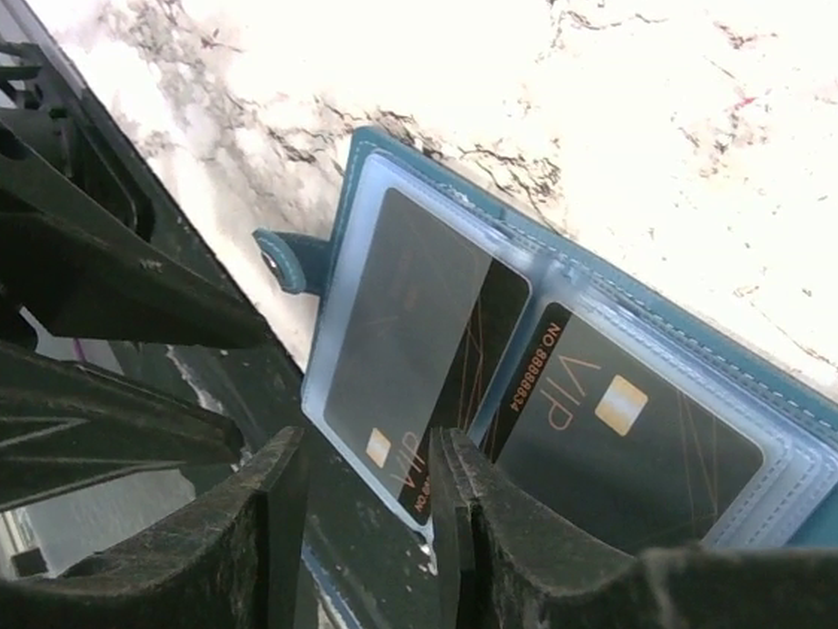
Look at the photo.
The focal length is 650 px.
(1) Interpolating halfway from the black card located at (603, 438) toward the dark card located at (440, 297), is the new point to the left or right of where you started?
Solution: left
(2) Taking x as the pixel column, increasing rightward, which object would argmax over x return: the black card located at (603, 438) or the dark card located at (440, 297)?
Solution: the black card
